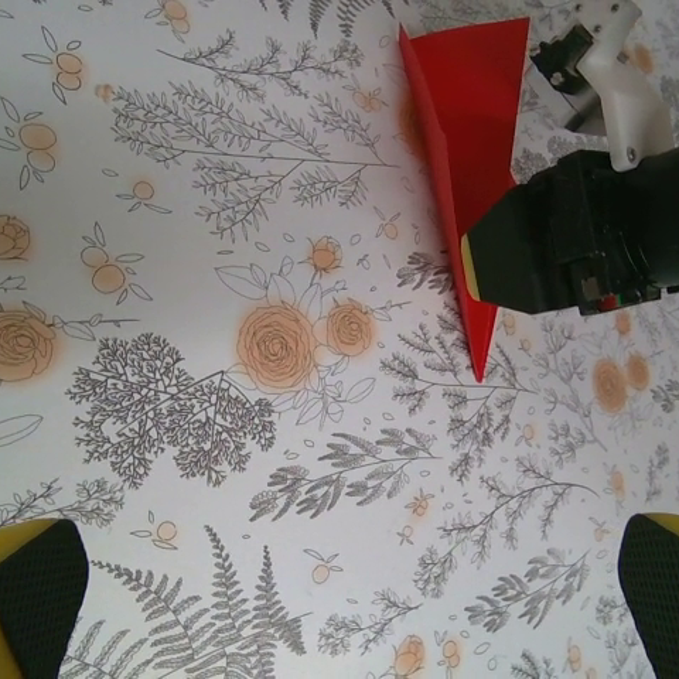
How much should the claw move across and up or down to aim at the paper plane at (x=463, y=156)?
Options: left 3 inches / up 1 inch | right 3 inches / down 1 inch | right 3 inches / up 1 inch | left 3 inches / down 1 inch
right 3 inches / up 1 inch
What's the depth of the paper plane at (x=463, y=156) in this frame?
Options: 7 inches | 4 inches | 13 inches
13 inches
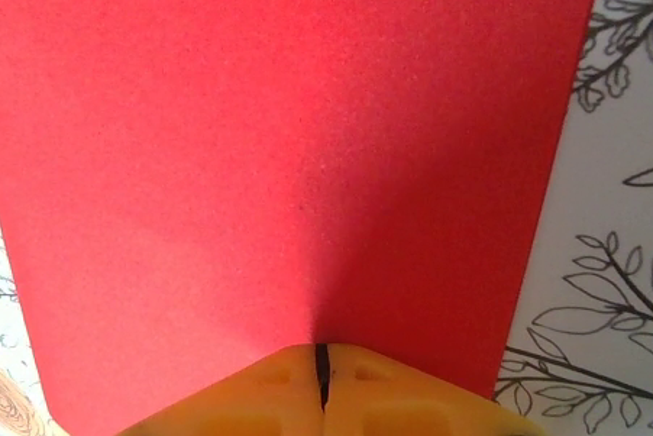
How much should the claw move across and up or down to aim at the red paper at (x=271, y=100)?
Options: left 0 inches / down 2 inches | left 0 inches / up 2 inches
left 0 inches / up 2 inches
What's the depth of the red paper at (x=271, y=100) in this frame?
Options: 3 inches | 1 inch | 5 inches | 2 inches
3 inches
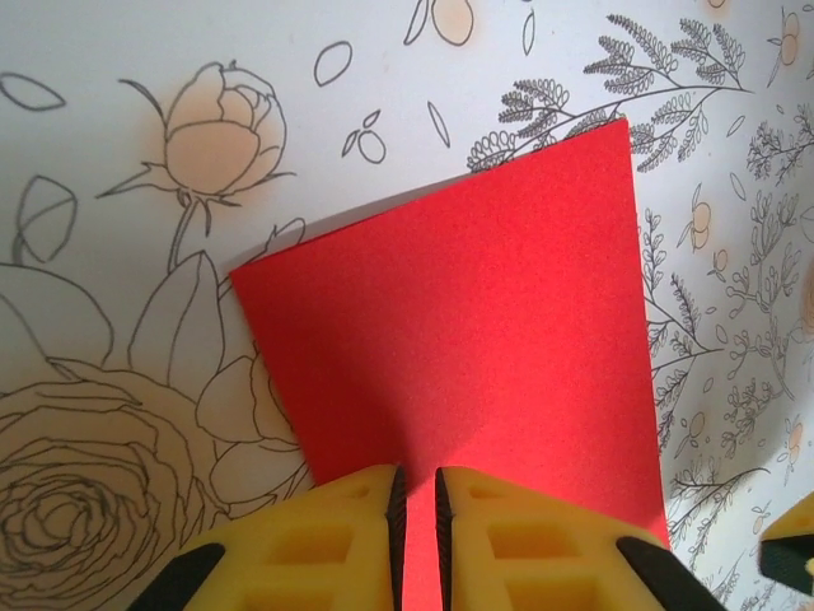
How much should the claw move across and up or down to aim at the sheet at (x=471, y=331)?
Options: right 0 inches / down 1 inch | right 0 inches / up 1 inch
right 0 inches / up 1 inch
What's the depth of the sheet at (x=471, y=331) in this frame?
Options: 9 inches | 40 inches | 18 inches | 4 inches
4 inches
